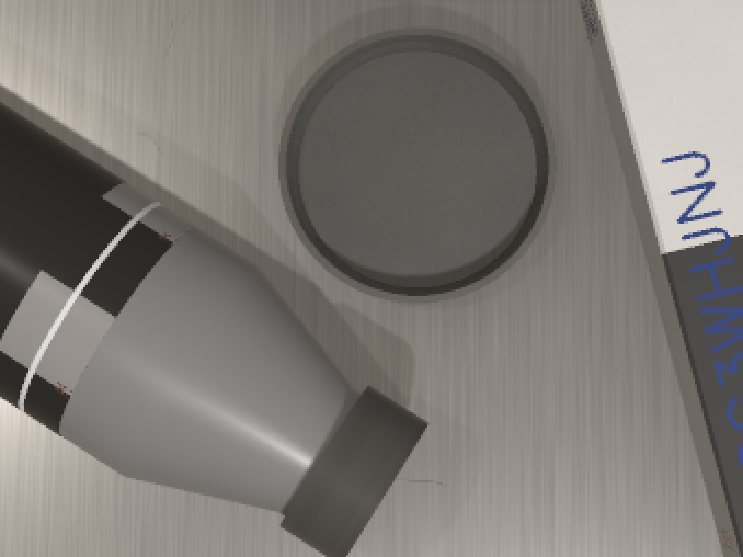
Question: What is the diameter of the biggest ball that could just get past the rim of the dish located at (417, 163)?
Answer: 51 millimeters

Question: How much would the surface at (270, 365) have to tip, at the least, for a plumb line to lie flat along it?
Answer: 55 deg

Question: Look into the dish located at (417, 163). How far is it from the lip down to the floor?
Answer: 7 millimeters

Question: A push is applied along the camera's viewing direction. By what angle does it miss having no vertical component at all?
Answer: 86 deg

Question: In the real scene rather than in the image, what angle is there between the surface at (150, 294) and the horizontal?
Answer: 21 deg

